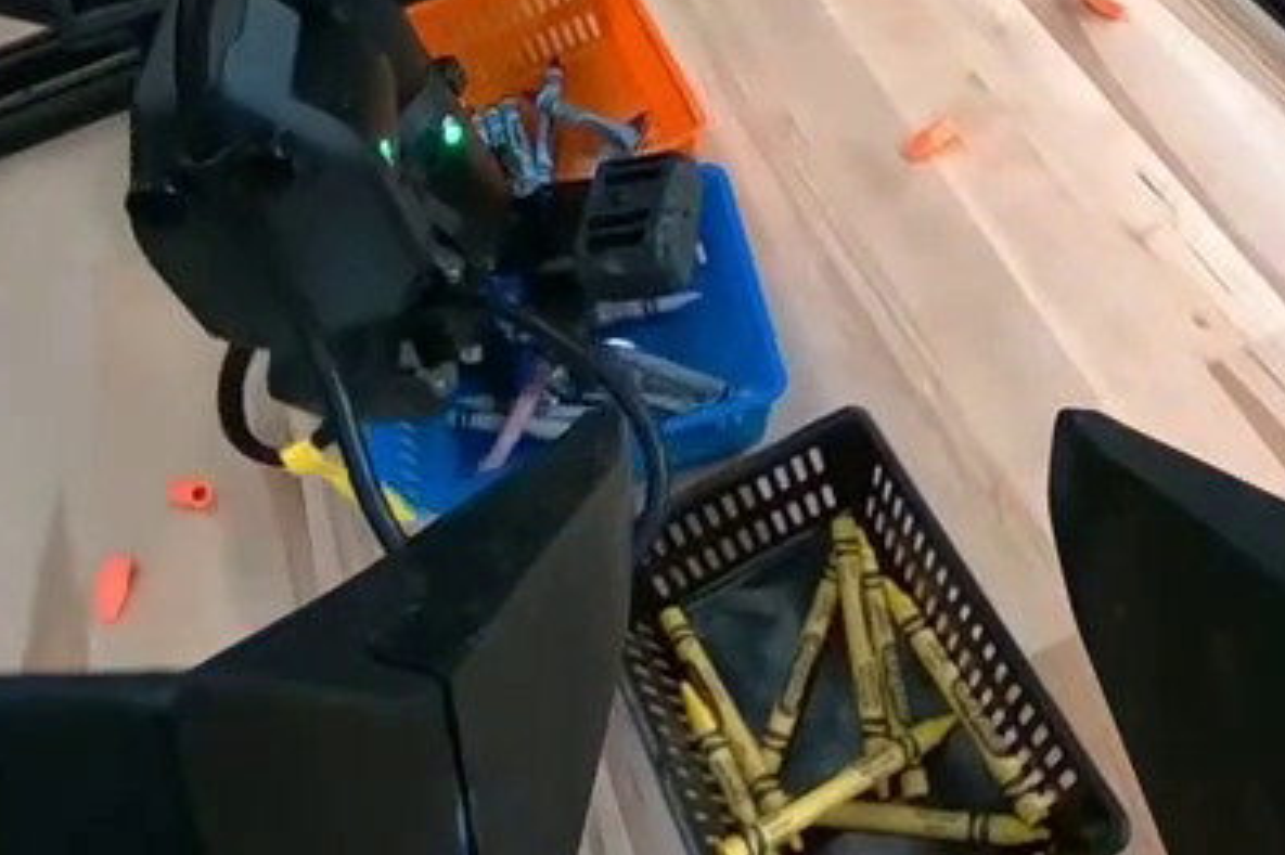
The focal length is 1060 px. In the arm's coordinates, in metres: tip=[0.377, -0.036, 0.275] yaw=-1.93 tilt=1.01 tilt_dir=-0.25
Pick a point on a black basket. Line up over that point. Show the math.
Black basket: at (853, 635)
Spot straight below the gripper: below the image
Offset right in the image ~ -0.023 m
Offset up in the image ~ 0.067 m
Image right, in the arm's axes = (cos(yaw), sin(yaw)) = (cos(-1.93), sin(-1.93)) = (-0.352, -0.936)
Image up, in the arm's axes = (-sin(yaw), cos(yaw)) = (0.936, -0.352)
Move = offset right * image right + offset up * image up = -0.023 * (-0.352, -0.936) + 0.067 * (0.936, -0.352) = (0.071, -0.002) m
Goal = tip + move = (0.377, -0.036) + (0.071, -0.002) = (0.448, -0.038) m
Length of the move = sqrt(0.071**2 + (-0.002)**2) = 0.071 m
Lined up to begin with (within 0.02 m)? 0.071 >= 0.02, so no
